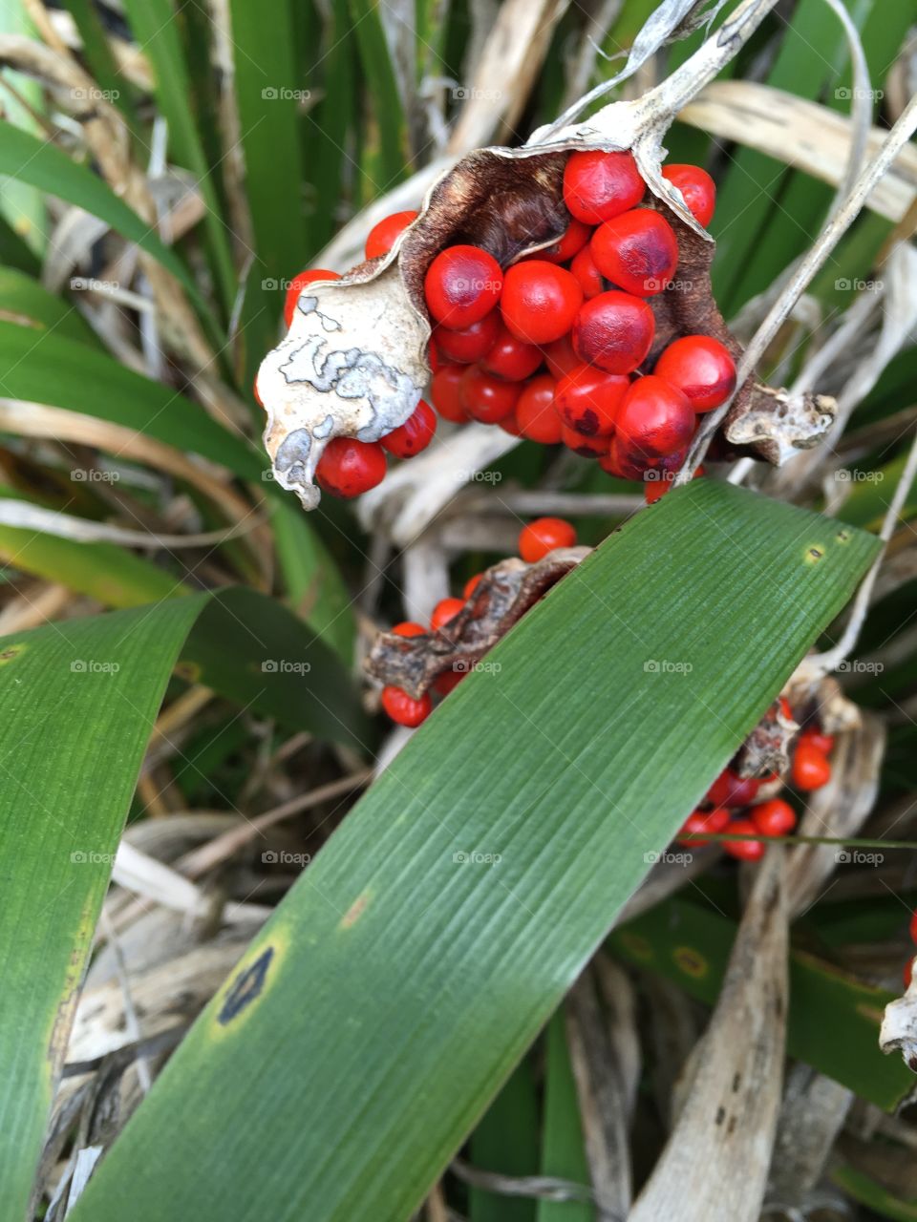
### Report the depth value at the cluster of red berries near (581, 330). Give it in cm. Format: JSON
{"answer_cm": 10.7}

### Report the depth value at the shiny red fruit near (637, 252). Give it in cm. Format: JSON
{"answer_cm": 10.1}

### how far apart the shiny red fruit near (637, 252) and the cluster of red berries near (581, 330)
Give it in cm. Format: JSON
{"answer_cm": 0.9}

